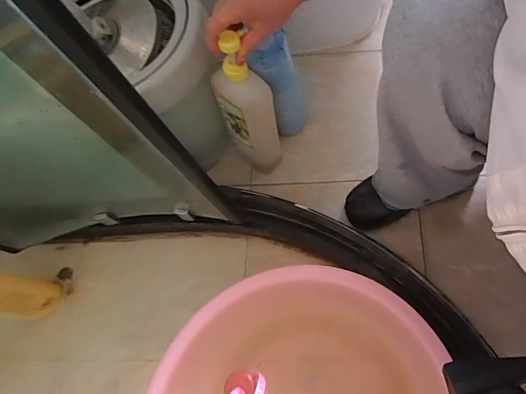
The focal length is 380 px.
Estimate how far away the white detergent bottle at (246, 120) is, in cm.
61.7
